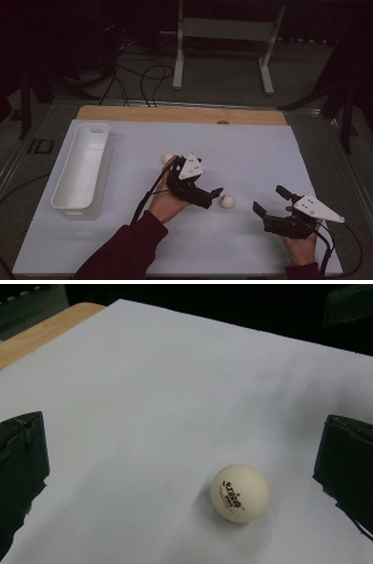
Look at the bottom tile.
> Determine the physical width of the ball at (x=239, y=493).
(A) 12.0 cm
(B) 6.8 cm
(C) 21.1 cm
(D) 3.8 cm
(D) 3.8 cm
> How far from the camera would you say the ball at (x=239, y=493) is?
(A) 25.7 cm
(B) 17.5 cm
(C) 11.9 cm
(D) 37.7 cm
(B) 17.5 cm
